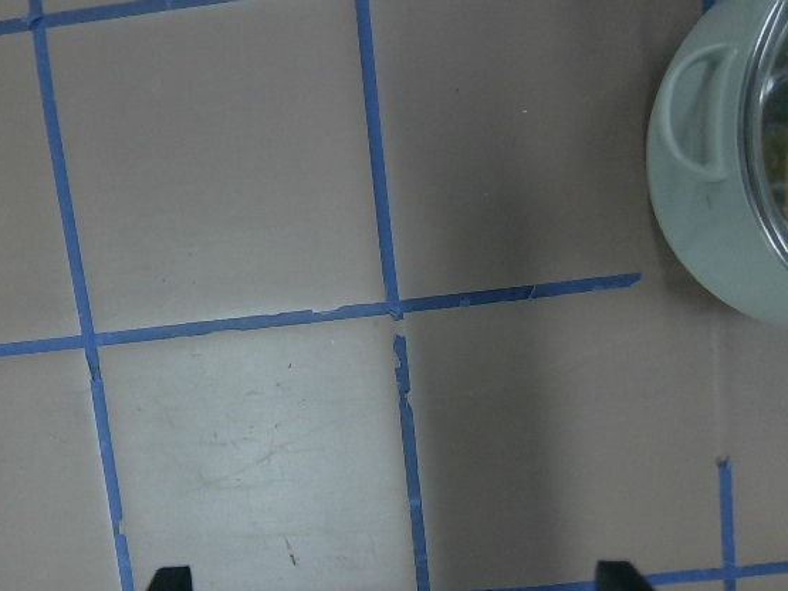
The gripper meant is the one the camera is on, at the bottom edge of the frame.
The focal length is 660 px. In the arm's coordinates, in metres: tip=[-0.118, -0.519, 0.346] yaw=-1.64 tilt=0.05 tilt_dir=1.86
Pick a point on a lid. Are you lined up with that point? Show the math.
Lid: at (767, 84)
Going straight down, the gripper lands at: (374, 363)
Offset right in the picture ≈ 0.212 m
Offset up in the picture ≈ 0.171 m
Picture right, in the arm's axes = (cos(yaw), sin(yaw)) = (cos(-1.64), sin(-1.64)) = (-0.069, -0.998)
Picture up, in the arm's axes = (-sin(yaw), cos(yaw)) = (0.998, -0.069)
Move = offset right × picture right + offset up × picture up = 0.212 × (-0.069, -0.998) + 0.171 × (0.998, -0.069) = (0.156, -0.223) m
Goal = tip + move = (-0.118, -0.519) + (0.156, -0.223) = (0.038, -0.742) m
Length of the move = √(0.156² + (-0.223)²) = 0.272 m
Lined up (within 0.02 m)? 0.272 ≥ 0.02, so no
